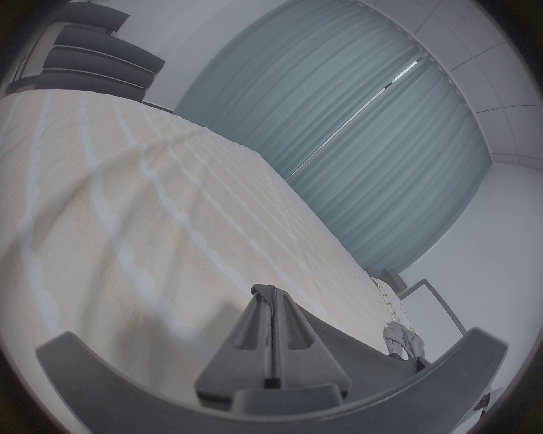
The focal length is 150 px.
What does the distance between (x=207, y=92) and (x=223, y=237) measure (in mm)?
1873

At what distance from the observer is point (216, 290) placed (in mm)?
129

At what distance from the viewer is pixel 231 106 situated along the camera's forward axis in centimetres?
124.7

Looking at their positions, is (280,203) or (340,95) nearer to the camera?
(280,203)

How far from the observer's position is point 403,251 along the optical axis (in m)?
1.27

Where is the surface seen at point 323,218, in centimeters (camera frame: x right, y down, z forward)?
(50.7, 1.3, 135.1)

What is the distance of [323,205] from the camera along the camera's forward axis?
1.32 m

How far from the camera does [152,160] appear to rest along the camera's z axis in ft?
0.57

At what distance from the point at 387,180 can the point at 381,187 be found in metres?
0.09

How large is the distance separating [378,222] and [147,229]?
5.379ft

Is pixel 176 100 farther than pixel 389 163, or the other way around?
pixel 176 100

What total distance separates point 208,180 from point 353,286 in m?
0.62

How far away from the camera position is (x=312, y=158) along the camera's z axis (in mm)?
1232

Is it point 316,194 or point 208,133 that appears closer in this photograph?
point 208,133

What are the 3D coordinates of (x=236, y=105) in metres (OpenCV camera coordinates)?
(-0.335, -1.114, 1.232)

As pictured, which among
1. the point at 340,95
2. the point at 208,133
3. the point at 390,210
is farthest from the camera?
the point at 390,210

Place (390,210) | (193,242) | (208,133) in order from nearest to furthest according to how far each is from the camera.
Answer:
(193,242), (208,133), (390,210)

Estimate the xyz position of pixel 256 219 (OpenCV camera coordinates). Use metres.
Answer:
(-0.029, 0.004, 0.298)

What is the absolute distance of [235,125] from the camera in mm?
1288

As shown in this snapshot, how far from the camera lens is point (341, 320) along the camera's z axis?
0.26 m

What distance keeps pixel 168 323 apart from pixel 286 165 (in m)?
1.35

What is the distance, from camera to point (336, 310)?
273 millimetres

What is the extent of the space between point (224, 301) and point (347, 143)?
144.0cm
